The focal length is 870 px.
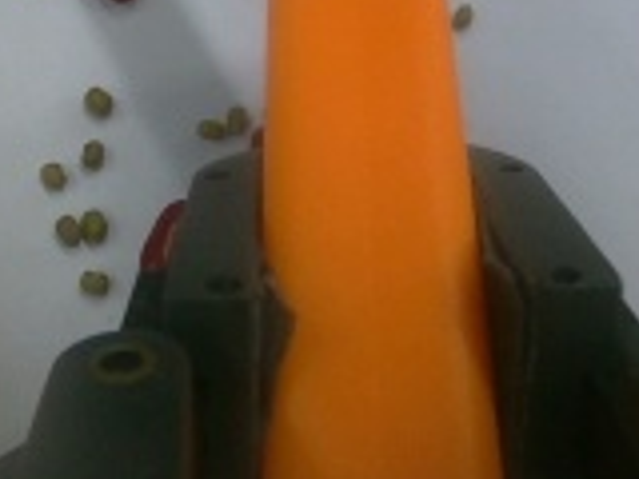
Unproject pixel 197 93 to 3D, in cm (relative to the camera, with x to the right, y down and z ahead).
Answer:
(-2.4, -2.8, 16.5)

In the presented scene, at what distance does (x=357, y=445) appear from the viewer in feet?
0.25

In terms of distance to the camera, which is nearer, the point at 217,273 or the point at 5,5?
the point at 217,273

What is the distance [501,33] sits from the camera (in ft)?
0.63

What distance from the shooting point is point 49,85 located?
158 mm

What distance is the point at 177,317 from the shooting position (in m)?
0.07

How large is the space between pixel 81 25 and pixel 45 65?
0.01 meters

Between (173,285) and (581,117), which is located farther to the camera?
(581,117)

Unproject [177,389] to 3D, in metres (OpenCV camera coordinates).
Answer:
(-0.011, 0.011, 0.067)

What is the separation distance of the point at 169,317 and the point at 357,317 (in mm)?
17

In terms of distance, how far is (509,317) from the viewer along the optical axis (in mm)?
79

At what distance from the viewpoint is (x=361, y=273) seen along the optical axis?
0.08m

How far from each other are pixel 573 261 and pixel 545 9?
5.25 inches

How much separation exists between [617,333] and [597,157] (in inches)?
4.52

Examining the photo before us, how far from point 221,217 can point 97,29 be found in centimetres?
9.3

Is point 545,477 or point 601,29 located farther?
point 601,29

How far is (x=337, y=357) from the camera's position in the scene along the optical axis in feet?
0.26

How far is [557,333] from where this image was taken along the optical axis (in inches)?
3.00

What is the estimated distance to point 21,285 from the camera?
0.14 m

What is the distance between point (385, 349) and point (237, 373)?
1.3 centimetres

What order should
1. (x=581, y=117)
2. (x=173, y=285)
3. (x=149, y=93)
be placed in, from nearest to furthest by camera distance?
(x=173, y=285), (x=149, y=93), (x=581, y=117)

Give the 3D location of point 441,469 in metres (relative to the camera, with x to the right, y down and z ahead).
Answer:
(0.010, 0.019, 0.075)

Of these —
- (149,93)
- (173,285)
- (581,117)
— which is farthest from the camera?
(581,117)
